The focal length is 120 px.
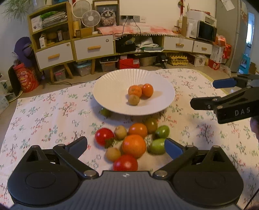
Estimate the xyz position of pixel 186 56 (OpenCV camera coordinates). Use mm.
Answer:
(826, -741, 1373)

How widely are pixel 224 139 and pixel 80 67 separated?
1185mm

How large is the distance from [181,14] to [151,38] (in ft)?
2.152

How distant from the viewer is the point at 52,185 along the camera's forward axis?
4.3cm

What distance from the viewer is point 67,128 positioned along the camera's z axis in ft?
0.818

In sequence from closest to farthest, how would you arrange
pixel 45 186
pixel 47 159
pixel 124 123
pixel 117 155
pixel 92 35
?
1. pixel 45 186
2. pixel 47 159
3. pixel 117 155
4. pixel 124 123
5. pixel 92 35

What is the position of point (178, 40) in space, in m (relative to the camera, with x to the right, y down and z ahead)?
(0.594, -0.796, 1.090)

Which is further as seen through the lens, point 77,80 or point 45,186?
point 77,80

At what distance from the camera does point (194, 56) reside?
1.281m

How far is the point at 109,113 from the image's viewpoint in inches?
10.79

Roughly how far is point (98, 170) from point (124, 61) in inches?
44.24

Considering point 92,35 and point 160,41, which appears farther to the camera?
point 160,41

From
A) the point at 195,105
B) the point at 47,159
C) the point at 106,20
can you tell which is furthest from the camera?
the point at 106,20

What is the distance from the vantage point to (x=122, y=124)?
0.260m

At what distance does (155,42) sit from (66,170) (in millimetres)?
1373

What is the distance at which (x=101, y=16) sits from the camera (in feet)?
3.096

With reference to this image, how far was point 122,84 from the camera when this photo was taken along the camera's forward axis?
0.349 meters

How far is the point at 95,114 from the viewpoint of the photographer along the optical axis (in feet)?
0.921

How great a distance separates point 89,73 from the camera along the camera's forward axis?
114.6cm

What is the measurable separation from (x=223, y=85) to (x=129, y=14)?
1.325 metres

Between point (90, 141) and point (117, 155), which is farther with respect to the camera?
point (90, 141)

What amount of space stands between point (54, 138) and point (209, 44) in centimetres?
190.3

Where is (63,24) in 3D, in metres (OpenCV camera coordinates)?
(-0.580, -0.803, 0.798)
